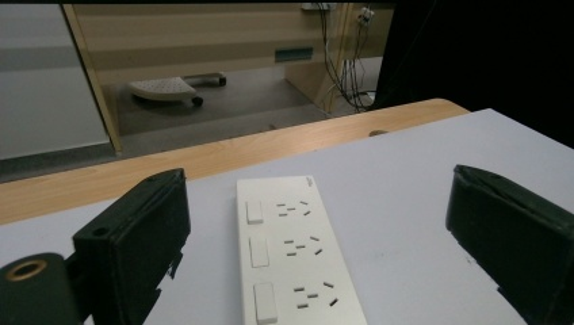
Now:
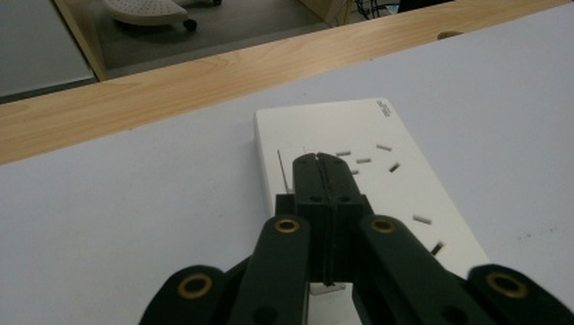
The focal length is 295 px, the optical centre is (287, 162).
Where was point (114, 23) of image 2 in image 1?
[132, 97]
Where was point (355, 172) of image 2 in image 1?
[285, 214]
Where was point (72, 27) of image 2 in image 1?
[100, 102]
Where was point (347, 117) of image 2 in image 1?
[287, 185]
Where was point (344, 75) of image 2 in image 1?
[296, 159]
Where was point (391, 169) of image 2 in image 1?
[305, 214]
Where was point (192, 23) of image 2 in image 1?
[199, 100]
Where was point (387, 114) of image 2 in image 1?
[310, 185]
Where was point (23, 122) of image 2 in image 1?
[93, 180]
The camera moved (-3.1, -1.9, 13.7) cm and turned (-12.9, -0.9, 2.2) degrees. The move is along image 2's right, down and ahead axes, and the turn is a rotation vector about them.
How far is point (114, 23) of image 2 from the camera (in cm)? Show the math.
Same point in image 1: (132, 97)
Lens distortion: small
Without the rotation = (132, 97) rotated by (12.9, 0.9, -2.2) degrees = (122, 30)
Disparity in x = 122 - 114 = 8 px, too small to triangulate
Depth ~ 156.1 cm
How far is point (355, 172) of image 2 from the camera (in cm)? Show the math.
Same point in image 1: (285, 214)
Lens distortion: small
Without the rotation = (285, 214) rotated by (12.9, 0.9, -2.2) degrees = (290, 147)
Disparity in x = 290 - 355 = -65 px
Pixels from centre = 290 - 287 = 3 px
Depth = (focal length * move right - pixels from centre * move ahead) / disparity = (295 * (-3.1) - 3 * 13.7) / (-65) = (-914.5 - 41.1) / (-65) = -955.6 / (-65) = 14.7 cm
